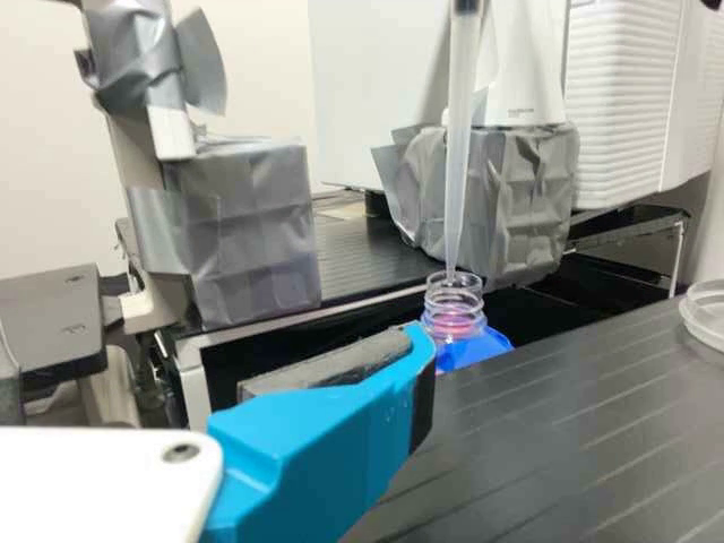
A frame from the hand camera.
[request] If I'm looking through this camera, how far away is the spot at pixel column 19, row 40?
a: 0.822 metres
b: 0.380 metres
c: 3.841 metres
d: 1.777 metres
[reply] a: 0.822 metres
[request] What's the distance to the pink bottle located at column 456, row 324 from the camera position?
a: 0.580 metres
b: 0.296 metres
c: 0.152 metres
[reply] b: 0.296 metres
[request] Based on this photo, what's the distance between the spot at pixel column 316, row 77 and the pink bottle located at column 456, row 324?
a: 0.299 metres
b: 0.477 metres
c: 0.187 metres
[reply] b: 0.477 metres
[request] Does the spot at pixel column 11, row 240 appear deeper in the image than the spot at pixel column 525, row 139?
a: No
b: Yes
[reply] b: Yes
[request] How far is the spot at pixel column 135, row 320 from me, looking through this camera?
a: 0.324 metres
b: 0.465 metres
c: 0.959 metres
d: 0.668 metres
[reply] a: 0.324 metres
